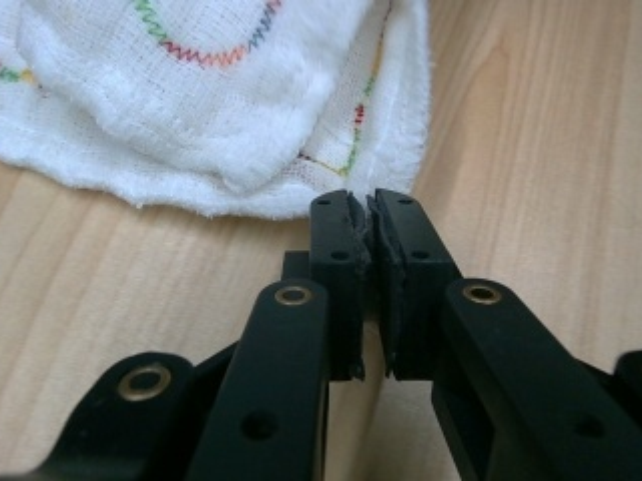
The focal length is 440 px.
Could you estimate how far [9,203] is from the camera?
0.408 ft

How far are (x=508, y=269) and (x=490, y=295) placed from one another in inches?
1.89

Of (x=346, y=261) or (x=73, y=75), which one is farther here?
(x=73, y=75)

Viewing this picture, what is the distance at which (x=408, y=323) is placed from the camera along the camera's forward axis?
7.6 cm

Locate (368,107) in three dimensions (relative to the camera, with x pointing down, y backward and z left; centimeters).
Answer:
(-3.6, -11.8, -1.3)

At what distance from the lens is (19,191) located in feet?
0.413

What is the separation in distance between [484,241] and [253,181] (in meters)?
0.064

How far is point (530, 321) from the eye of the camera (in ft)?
0.205

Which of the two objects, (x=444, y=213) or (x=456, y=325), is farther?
(x=444, y=213)

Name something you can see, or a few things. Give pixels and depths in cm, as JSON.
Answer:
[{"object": "white cloth", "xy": [207, 91], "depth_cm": 11.8}]

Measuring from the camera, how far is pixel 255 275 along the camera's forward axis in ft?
0.373

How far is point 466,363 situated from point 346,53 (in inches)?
3.46

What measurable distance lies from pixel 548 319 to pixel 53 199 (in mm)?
137

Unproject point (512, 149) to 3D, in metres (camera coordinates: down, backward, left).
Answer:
(-0.027, -0.127, -0.057)

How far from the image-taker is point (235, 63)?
0.118m

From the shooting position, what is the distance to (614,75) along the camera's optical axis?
138mm

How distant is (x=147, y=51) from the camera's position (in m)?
0.116
